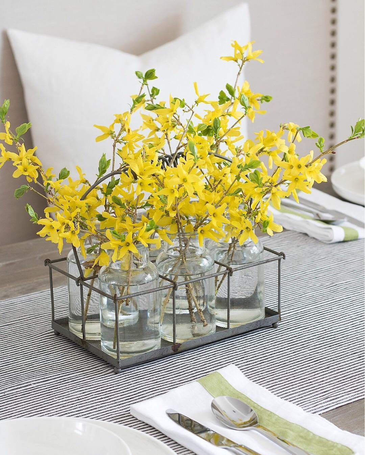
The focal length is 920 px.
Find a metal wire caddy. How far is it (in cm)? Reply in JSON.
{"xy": [170, 285], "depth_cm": 113.1}
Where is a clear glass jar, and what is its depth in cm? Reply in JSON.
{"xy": [132, 308], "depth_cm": 112.4}
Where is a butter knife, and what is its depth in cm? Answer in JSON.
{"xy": [332, 212], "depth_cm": 157.9}
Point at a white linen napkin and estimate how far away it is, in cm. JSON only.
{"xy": [320, 226], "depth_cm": 150.3}
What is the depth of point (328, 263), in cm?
141.8
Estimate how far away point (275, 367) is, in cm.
113.9
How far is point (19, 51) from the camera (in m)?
1.783
